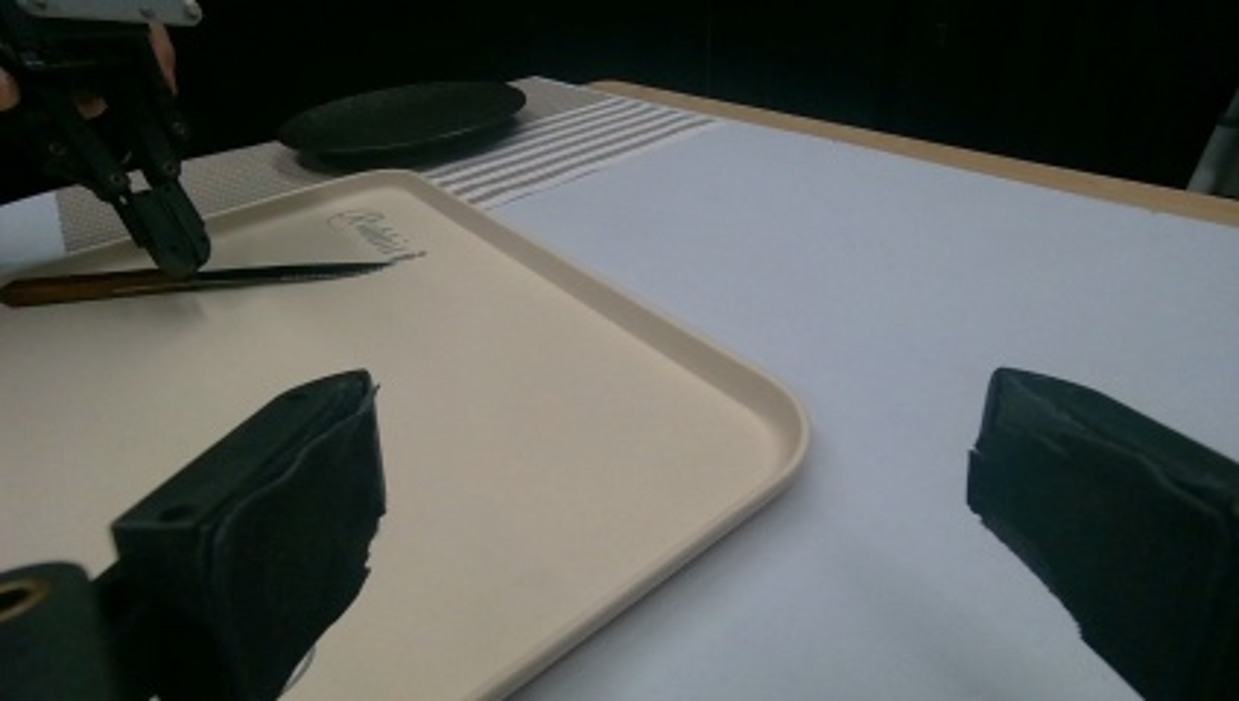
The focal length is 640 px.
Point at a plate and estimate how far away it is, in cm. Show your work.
Location: (393, 124)
Edges: (282, 141), (524, 101)
Apparent size = √((524 − 282)² + (141 − 101)²) = 245 px
Physical size ≈ 20.1 cm
Depth = focal length × physical size ÷ apparent size = 640 × 20.1 ÷ 245 = 52.5 cm
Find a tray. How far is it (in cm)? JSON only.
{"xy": [591, 439], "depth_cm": 21.8}
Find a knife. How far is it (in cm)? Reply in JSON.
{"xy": [127, 284], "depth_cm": 33.2}
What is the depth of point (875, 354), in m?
0.251
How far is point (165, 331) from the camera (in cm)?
30.2
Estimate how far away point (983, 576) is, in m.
0.168
